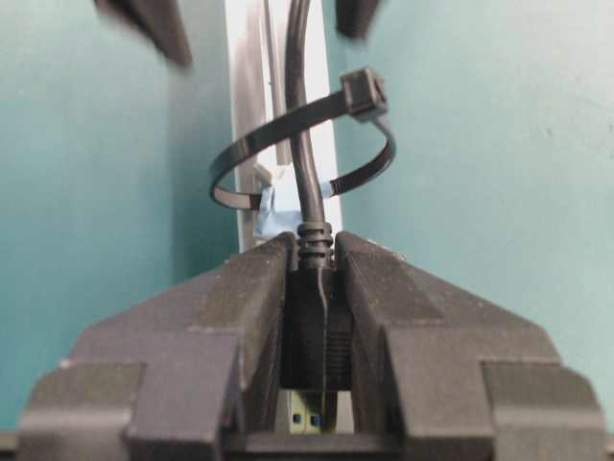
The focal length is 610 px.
(1) Guess how far the point at (276, 250) is from the lens.
Solution: About 13.0cm.
(2) the depth at the point at (406, 388)?
Solution: About 6.9cm.
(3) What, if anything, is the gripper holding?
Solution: The gripper is holding the dark plug end of a cable between its fingers.
(4) Estimate depth: the silver frame bar at (250, 114).
Solution: About 19.7cm.
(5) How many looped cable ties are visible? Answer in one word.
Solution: One
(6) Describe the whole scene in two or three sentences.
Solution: Dark gripper fingers reach up from the bottom of the view and close around the end of a black cable, with a looped cable tie around the cable above them. Behind it, a silver metal strip with a light blue piece on it runs upright against a teal surface. Blurry dark shapes poke in at the top edge.
